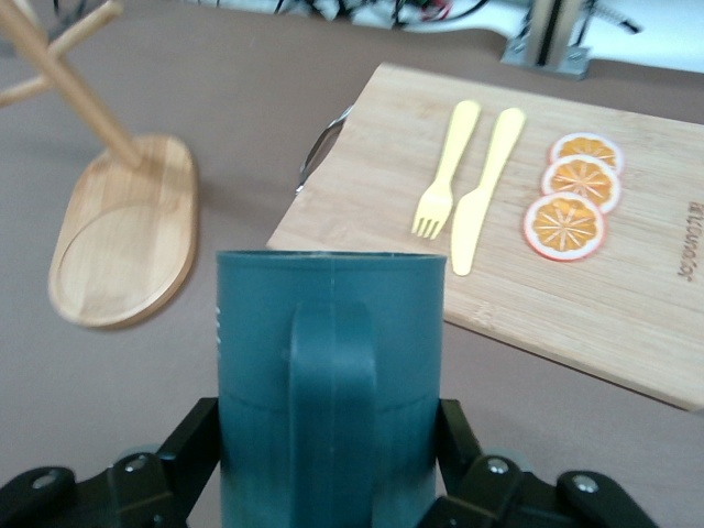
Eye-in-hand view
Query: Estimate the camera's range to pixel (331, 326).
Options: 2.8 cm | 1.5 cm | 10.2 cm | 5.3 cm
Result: 10.2 cm
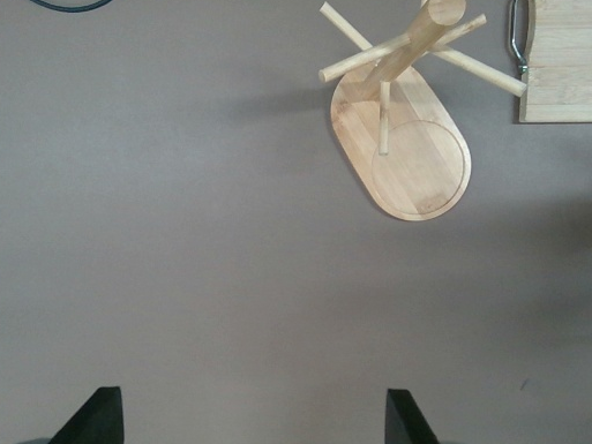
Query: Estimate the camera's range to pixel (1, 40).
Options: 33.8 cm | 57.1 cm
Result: 57.1 cm
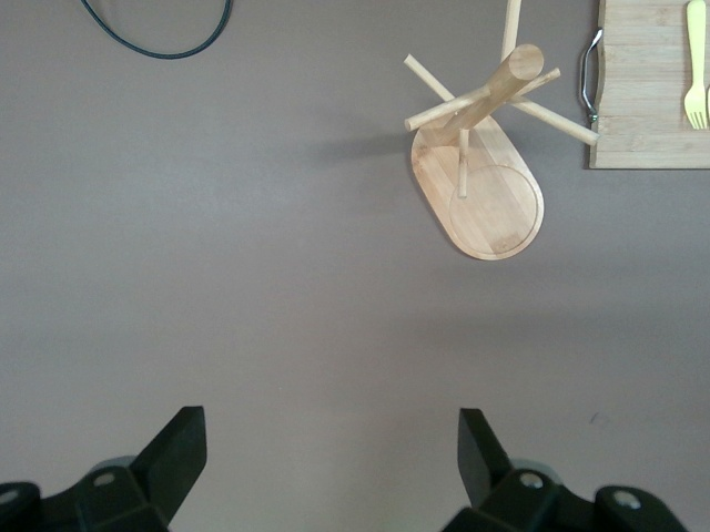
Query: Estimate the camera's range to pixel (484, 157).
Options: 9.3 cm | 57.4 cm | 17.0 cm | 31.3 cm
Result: 57.4 cm
